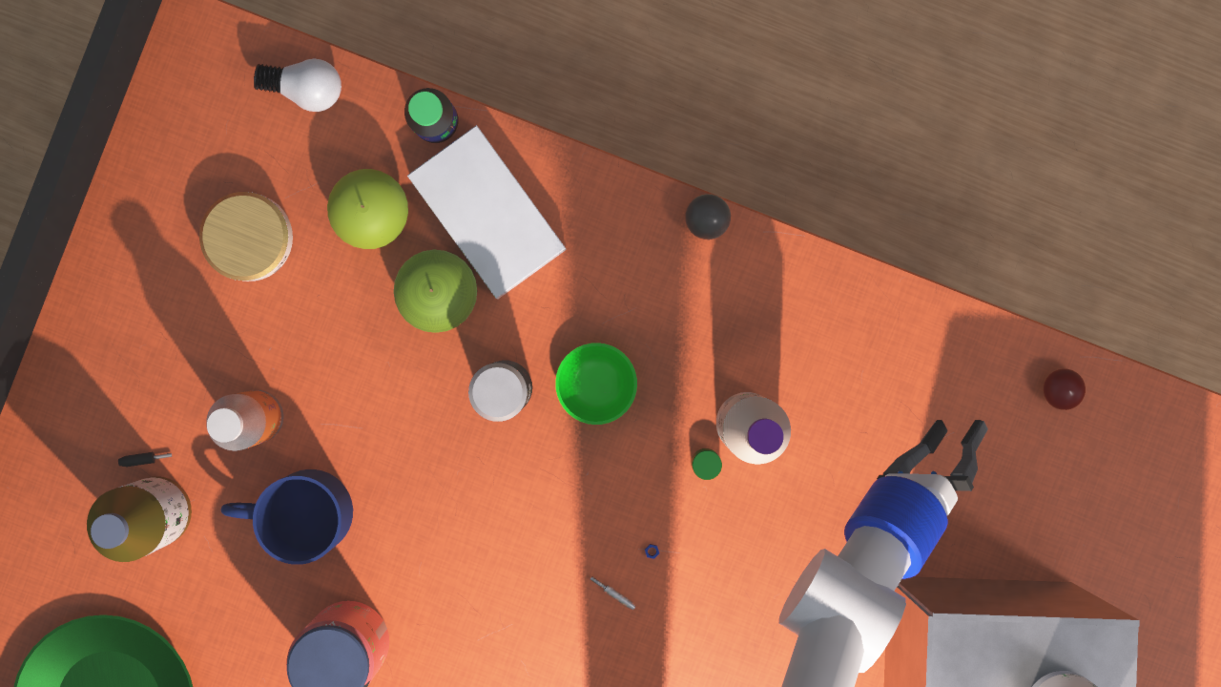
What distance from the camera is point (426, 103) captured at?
177.4 cm

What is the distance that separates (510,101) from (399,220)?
95.9 centimetres

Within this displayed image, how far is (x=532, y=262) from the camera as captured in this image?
1.85 metres

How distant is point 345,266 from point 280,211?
0.272ft

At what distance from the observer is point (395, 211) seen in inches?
71.75

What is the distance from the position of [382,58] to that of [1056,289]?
101.5 centimetres

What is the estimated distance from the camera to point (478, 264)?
1847 mm

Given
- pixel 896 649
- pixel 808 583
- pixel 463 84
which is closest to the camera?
pixel 808 583

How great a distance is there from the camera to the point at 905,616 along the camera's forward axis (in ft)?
5.80

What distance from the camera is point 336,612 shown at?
180.7 centimetres

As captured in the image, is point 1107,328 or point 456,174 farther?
point 1107,328

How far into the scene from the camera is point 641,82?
9.051 feet

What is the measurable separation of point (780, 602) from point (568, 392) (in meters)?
0.29

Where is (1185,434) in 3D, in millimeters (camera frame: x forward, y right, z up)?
(1884, 559, -89)

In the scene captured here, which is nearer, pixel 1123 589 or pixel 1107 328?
pixel 1123 589

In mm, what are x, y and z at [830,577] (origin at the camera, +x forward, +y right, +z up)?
(1521, 173, -184)

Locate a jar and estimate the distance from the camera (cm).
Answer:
(339,648), 173.6 cm

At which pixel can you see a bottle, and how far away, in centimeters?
(754, 427), 165.3 centimeters

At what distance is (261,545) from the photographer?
1.80m
